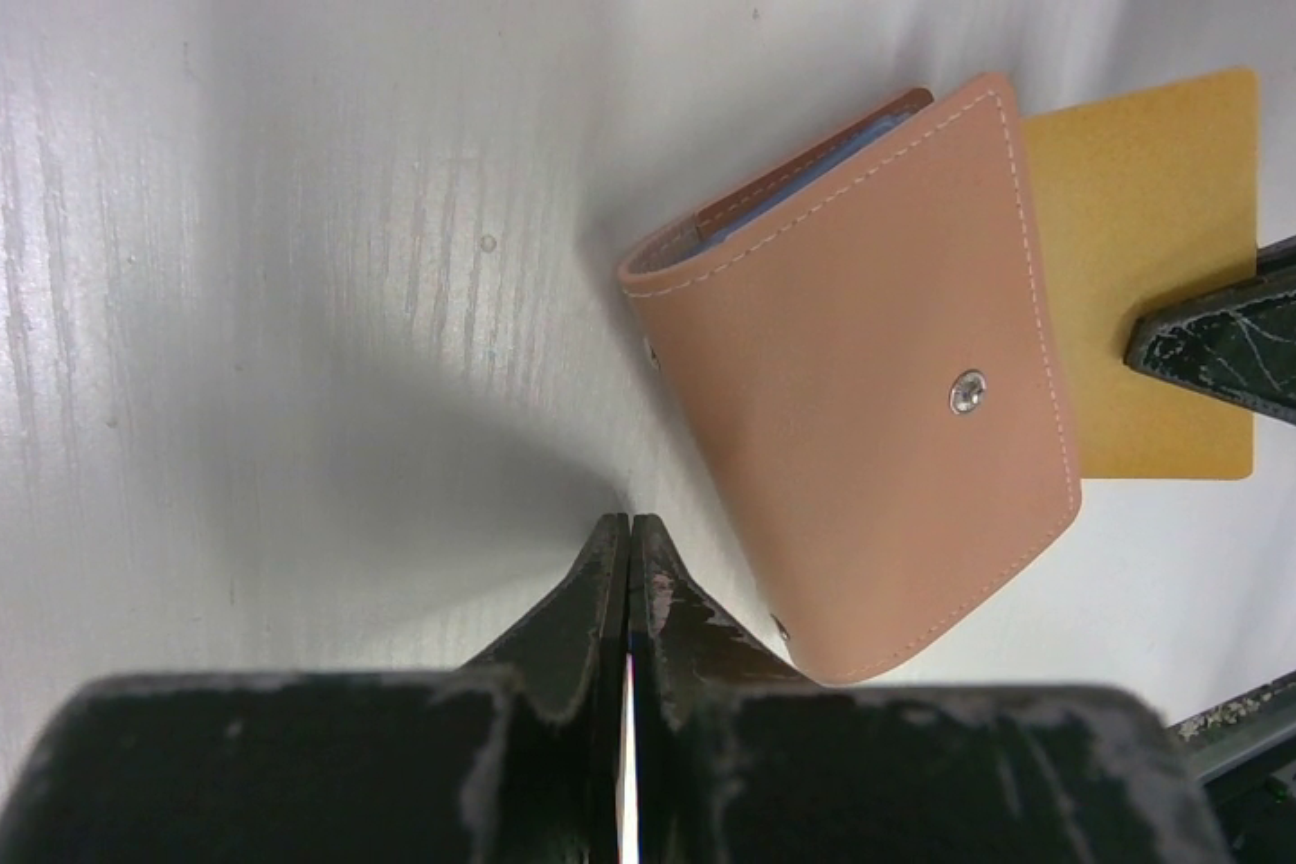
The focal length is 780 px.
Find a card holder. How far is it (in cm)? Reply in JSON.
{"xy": [843, 305], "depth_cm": 13.0}
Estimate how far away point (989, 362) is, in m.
0.147
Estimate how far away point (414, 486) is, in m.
0.130
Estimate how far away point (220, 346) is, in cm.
10.9
